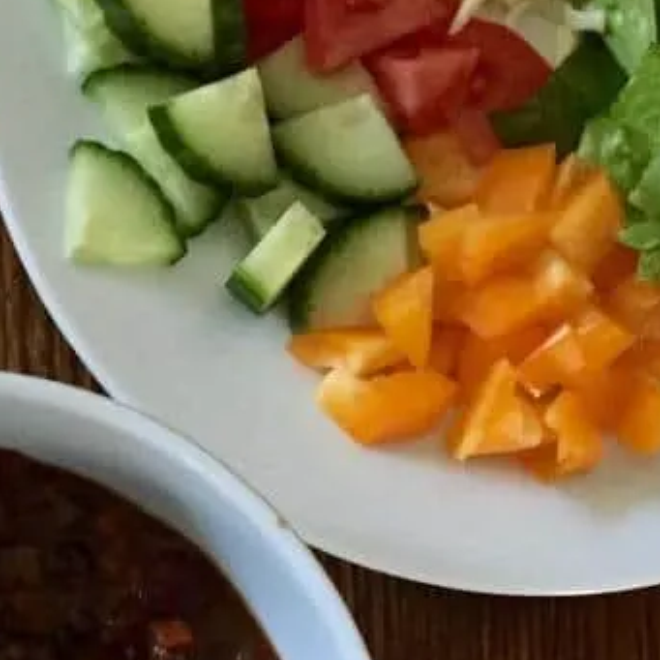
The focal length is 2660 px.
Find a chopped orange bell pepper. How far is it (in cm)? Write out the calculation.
Location: (388, 403)
Endpoints: (322, 405), (457, 399)
Size in the image = √((457 − 322)² + (405 − 399)²) = 135 px
Physical size ≈ 2.6 cm
Depth = focal length × physical size / size in the image = 2660 × 2.6 / 135 = 51.2 cm
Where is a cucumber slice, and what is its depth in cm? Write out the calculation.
Location: (345, 151)
Endpoints: (275, 128), (417, 177)
Size in the image = √((417 − 275)² + (177 − 128)²) = 150 px
Physical size ≈ 3.0 cm
Depth = focal length × physical size / size in the image = 2660 × 3.0 / 150 = 53.2 cm
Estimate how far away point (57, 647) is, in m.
0.453
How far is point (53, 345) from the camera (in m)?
0.517
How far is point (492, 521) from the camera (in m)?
0.515
